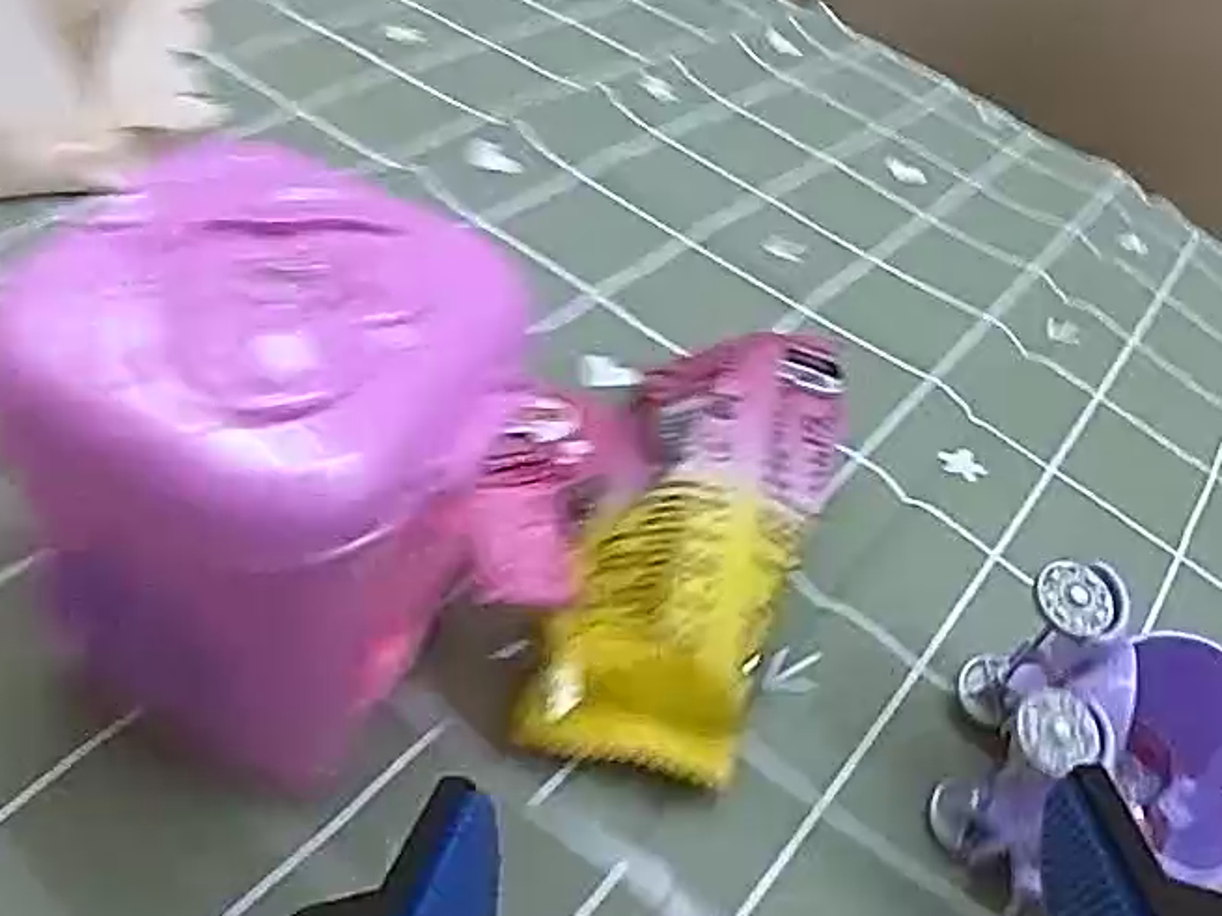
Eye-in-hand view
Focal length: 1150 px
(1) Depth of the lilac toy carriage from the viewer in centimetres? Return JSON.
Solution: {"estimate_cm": 25.1}
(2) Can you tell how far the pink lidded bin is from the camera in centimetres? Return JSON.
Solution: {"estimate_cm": 14.8}
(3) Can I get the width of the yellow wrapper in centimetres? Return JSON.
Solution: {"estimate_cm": 4.6}
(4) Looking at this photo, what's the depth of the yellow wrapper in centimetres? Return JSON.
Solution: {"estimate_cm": 23.5}
